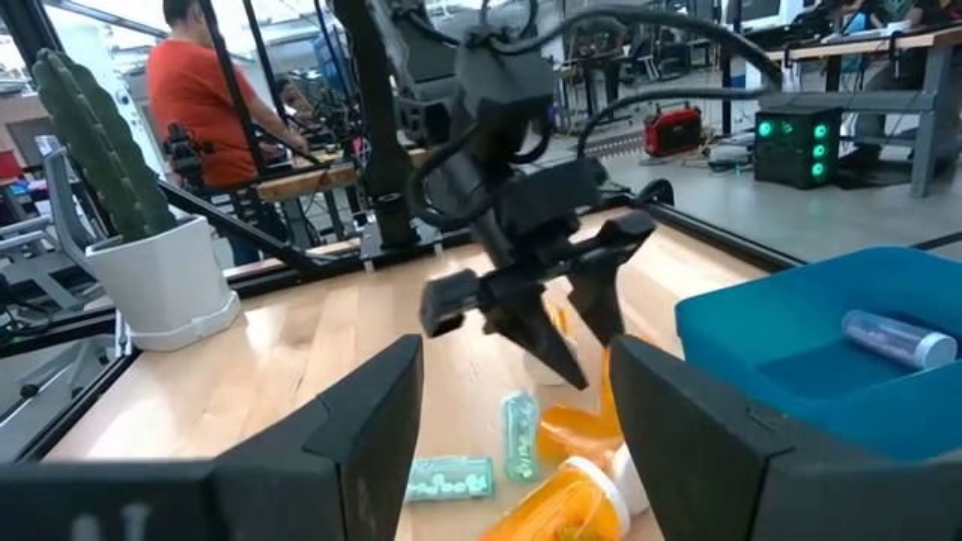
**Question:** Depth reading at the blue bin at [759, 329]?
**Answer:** 36.6 centimeters

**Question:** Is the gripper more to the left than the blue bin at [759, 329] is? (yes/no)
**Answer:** yes

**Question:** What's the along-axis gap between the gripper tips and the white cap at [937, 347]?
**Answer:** 18.2 centimeters

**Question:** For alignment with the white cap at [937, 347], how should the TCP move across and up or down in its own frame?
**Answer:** right 28.8 centimeters and down 10.2 centimeters

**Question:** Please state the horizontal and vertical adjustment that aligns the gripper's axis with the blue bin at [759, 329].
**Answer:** right 20.1 centimeters and down 11.5 centimeters

